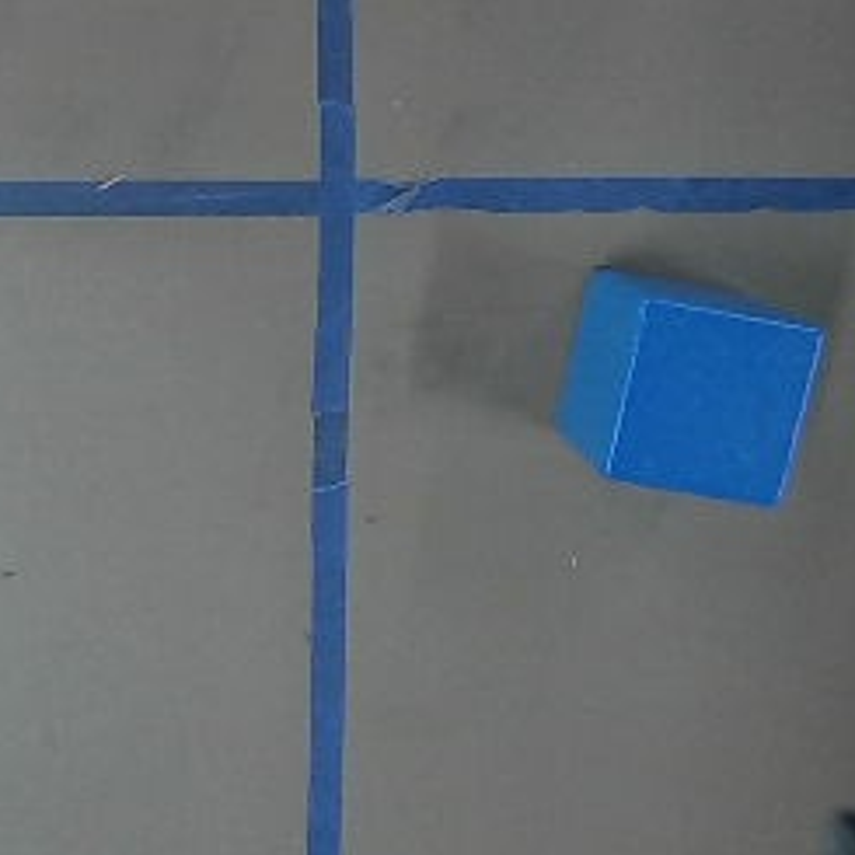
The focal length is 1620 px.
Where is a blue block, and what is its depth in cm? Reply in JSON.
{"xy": [692, 378], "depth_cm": 41.8}
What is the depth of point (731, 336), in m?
0.416
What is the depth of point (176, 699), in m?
0.476
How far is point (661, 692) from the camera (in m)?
0.481
